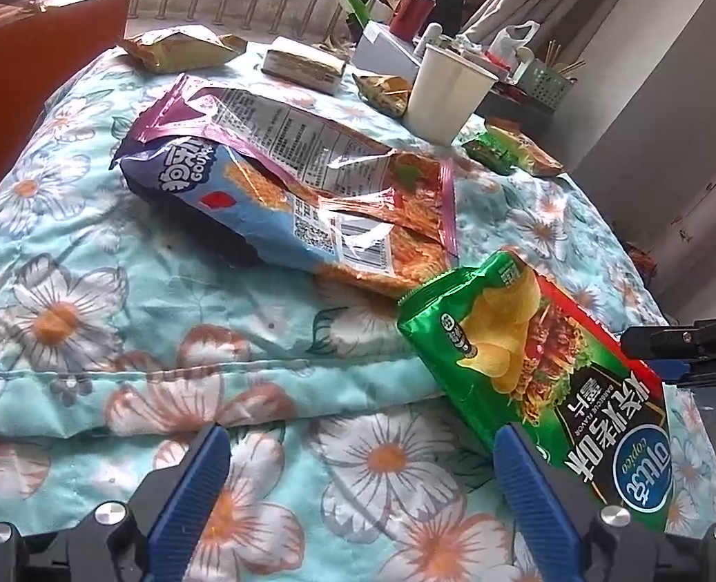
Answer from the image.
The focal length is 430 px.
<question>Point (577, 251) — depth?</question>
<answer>approximately 367 mm</answer>
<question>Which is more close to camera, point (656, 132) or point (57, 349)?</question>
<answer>point (57, 349)</answer>
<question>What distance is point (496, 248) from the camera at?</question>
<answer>approximately 311 mm</answer>
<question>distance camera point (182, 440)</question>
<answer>approximately 146 mm</answer>
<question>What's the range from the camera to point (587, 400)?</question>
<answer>approximately 222 mm</answer>
